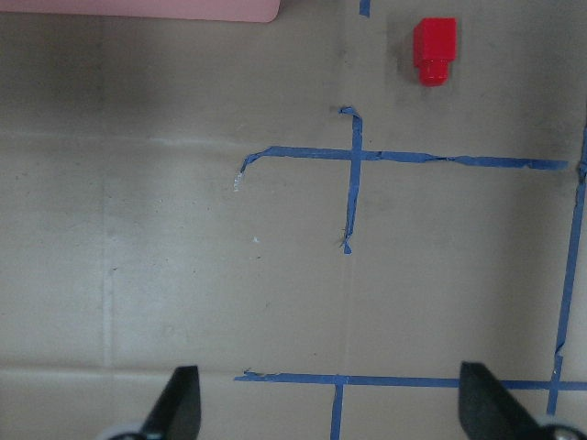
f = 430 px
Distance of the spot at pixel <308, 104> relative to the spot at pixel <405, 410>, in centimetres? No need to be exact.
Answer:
34 cm
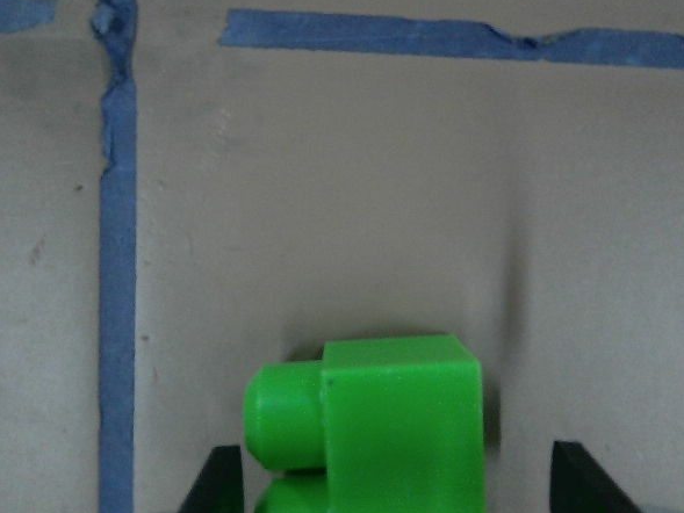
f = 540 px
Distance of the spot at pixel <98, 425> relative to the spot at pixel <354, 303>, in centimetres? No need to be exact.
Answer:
8 cm
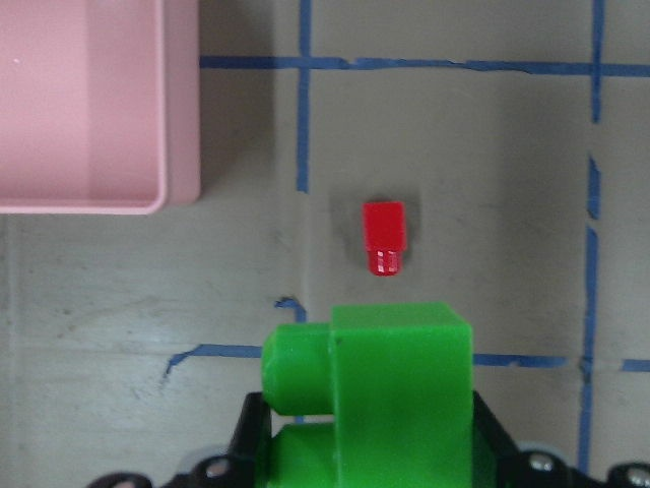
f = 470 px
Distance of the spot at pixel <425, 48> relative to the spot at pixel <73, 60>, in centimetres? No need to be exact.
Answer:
29 cm
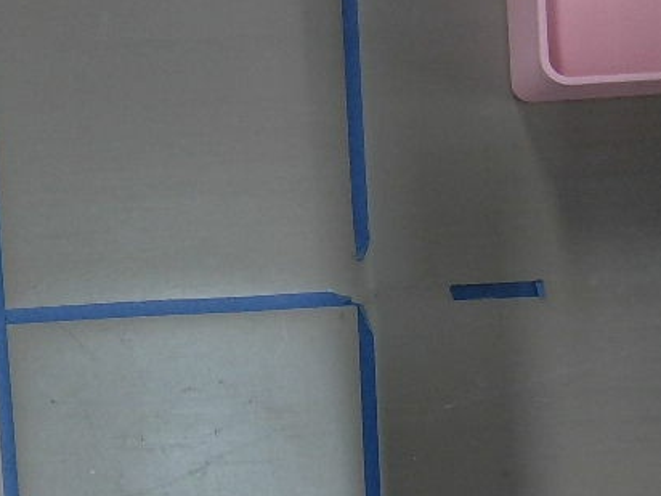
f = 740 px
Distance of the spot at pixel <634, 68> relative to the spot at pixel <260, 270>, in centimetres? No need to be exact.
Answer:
27 cm
